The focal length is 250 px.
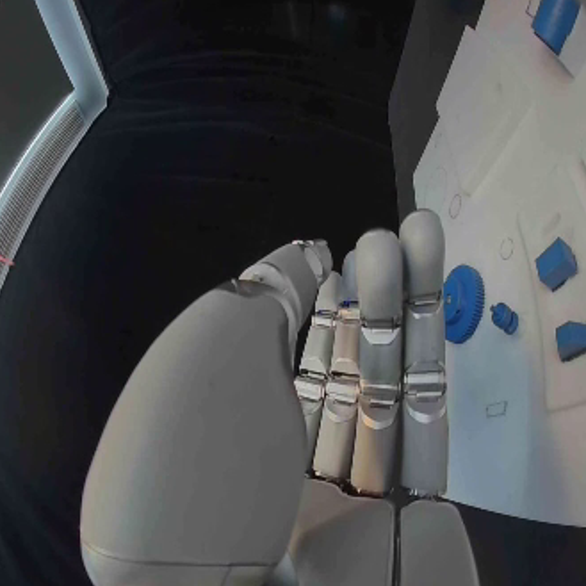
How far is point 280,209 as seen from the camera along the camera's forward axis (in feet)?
2.571

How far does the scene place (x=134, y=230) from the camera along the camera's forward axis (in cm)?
75.3

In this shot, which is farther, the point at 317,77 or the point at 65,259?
the point at 317,77

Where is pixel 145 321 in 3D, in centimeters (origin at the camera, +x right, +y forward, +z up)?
(-45.3, 64.3, -6.0)

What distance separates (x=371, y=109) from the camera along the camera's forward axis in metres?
0.973

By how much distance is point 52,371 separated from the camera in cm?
55.0

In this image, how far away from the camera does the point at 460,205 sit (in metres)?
0.237

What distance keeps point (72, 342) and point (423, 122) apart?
1089 mm

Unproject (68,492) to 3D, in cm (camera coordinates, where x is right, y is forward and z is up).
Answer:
(-67.1, 40.1, -46.5)

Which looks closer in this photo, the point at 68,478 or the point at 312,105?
the point at 68,478

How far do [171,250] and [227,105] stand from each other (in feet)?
2.068

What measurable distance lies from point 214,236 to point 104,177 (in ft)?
2.216

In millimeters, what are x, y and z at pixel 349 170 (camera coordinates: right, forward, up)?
(213, 847, 365)

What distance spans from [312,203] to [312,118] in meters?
0.385

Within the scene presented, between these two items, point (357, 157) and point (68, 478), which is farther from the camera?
point (357, 157)

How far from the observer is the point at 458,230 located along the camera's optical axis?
0.780 ft

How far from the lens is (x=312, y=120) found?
36.75 inches

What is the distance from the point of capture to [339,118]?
0.943 metres

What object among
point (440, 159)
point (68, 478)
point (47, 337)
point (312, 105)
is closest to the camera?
point (440, 159)

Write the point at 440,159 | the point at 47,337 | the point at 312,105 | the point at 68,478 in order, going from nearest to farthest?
the point at 440,159, the point at 68,478, the point at 47,337, the point at 312,105

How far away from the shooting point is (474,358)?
0.176 meters

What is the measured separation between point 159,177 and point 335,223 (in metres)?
0.695

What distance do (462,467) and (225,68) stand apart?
1.473 metres
